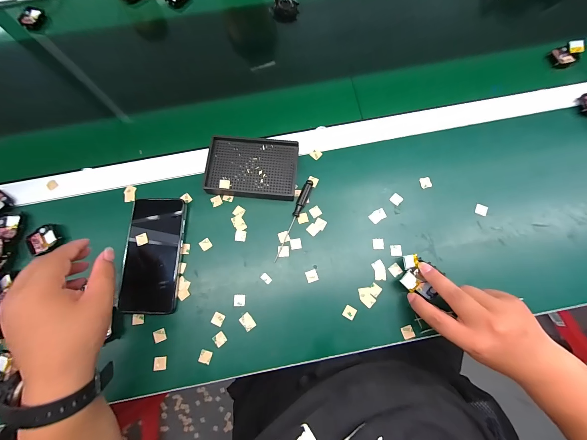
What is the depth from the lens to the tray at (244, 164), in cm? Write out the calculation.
Edges: (205, 164), (296, 172)
Real size across the view ~ 14.1 cm
Apparent size = sqrt((296 - 205)**2 + (172 - 164)**2) = 91 px
Focal length ~ 250 px
Depth = focal length * real size / apparent size = 250 * 14.1 / 91 = 38.7 cm
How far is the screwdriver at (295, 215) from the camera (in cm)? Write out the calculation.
Edges: (309, 179), (276, 262)
Real size across the view ~ 13.3 cm
Apparent size = sqrt((309 - 276)**2 + (262 - 179)**2) = 89 px
Depth = focal length * real size / apparent size = 250 * 13.3 / 89 = 37.4 cm
